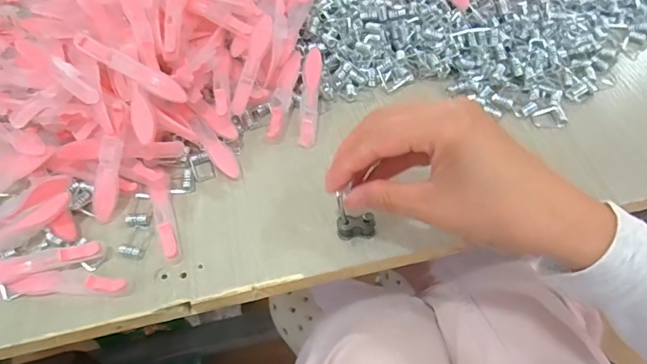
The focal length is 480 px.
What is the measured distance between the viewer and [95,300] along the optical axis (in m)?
0.28

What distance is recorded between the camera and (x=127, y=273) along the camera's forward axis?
29.3cm

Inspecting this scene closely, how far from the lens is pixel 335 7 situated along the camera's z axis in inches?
15.28

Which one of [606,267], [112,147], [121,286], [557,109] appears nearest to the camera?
[606,267]

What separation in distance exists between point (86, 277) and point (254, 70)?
176mm

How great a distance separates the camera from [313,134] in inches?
13.56

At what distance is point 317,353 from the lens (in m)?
0.34

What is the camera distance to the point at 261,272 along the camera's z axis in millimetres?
290

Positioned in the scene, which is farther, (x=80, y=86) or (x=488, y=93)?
(x=488, y=93)

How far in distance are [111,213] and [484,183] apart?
0.24m

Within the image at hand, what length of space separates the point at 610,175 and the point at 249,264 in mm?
242

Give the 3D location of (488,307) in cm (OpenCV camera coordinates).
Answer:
(11.2, 8.5, 32.3)

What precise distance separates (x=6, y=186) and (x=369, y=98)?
0.865ft

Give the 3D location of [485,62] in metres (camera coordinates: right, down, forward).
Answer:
(0.123, -0.091, 0.361)

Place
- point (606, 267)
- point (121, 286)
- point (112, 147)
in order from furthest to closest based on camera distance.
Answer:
point (112, 147) → point (121, 286) → point (606, 267)

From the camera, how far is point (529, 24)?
0.37 meters

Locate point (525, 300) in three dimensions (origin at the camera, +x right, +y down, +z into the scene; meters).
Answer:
(0.137, 0.080, 0.323)

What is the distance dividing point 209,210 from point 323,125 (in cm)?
10.3

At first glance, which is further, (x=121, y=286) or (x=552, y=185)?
(x=121, y=286)

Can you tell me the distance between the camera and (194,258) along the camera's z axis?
0.30 meters

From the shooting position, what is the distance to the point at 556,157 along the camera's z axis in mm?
328

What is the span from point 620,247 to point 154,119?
27.2 centimetres

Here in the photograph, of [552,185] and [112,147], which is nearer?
[552,185]
